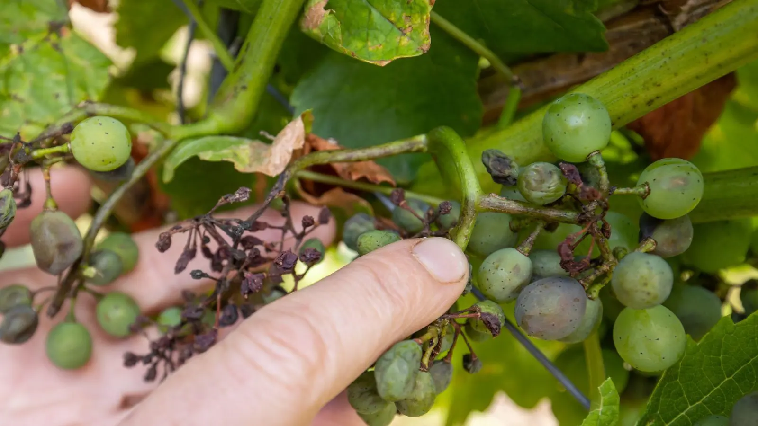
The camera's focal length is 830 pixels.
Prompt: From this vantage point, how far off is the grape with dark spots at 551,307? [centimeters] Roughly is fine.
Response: The grape with dark spots at 551,307 sits about 17 centimeters away.

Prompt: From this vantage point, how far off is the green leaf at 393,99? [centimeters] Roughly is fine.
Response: The green leaf at 393,99 sits about 24 centimeters away.

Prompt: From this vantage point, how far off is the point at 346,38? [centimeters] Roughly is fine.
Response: The point at 346,38 sits about 20 centimeters away.

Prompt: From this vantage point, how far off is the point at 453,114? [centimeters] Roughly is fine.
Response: The point at 453,114 sits about 24 centimeters away.

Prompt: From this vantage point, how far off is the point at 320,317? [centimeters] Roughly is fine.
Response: The point at 320,317 sits about 17 centimeters away.

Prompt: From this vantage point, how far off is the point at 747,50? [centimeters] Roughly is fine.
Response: The point at 747,50 sits about 18 centimeters away.

